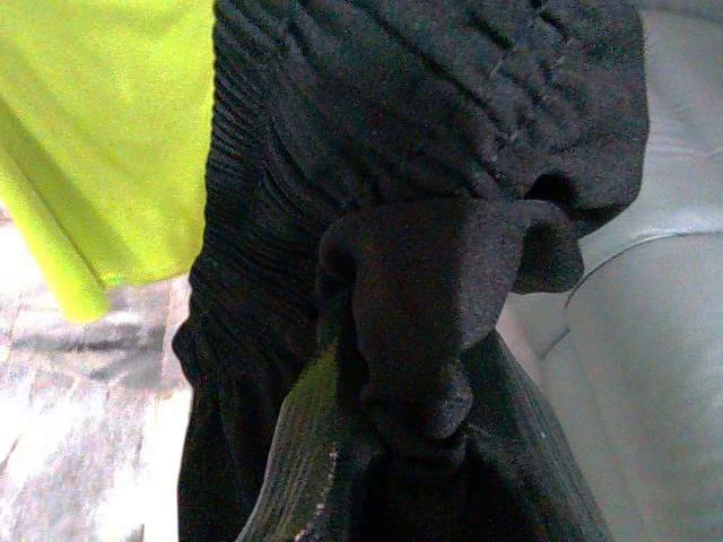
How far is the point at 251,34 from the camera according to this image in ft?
0.289

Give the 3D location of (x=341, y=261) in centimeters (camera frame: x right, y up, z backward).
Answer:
(-0.3, 0.1, -7.0)

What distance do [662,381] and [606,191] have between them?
1.527ft

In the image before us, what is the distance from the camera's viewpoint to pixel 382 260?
63 mm

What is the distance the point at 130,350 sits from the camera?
31.35 inches

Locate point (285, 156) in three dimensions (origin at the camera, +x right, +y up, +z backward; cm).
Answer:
(-1.5, 2.2, -9.2)

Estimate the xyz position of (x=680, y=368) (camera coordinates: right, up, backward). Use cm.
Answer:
(30.3, -9.7, -42.9)

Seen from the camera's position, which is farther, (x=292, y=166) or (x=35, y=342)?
(x=35, y=342)

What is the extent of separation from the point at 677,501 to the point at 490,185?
1.703 feet

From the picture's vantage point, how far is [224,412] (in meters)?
0.122

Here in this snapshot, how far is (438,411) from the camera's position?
0.189ft

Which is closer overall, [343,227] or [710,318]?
[343,227]

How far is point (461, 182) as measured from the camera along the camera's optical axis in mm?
63

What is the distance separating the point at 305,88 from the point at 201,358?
0.086 meters

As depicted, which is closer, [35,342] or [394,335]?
[394,335]

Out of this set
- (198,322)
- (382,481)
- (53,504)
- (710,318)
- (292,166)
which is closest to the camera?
(382,481)

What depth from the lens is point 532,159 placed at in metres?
0.065

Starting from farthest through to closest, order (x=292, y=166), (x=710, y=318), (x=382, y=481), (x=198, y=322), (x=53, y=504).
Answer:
1. (x=53, y=504)
2. (x=710, y=318)
3. (x=198, y=322)
4. (x=292, y=166)
5. (x=382, y=481)

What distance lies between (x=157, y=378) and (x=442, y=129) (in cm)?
82.0

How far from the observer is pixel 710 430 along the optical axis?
40.3cm

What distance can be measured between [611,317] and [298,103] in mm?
515

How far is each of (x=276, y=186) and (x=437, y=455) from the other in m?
0.068

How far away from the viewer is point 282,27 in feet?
0.265
